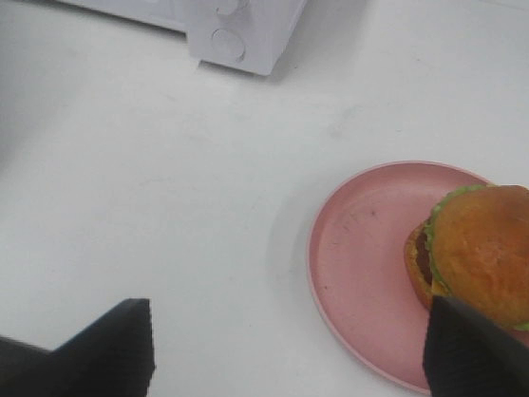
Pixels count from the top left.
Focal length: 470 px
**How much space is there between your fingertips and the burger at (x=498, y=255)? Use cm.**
About 24.1cm from the burger at (x=498, y=255).

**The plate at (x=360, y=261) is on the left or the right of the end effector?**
Right, as far as I can tell.

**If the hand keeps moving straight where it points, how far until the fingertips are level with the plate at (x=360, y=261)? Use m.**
0.261m more.

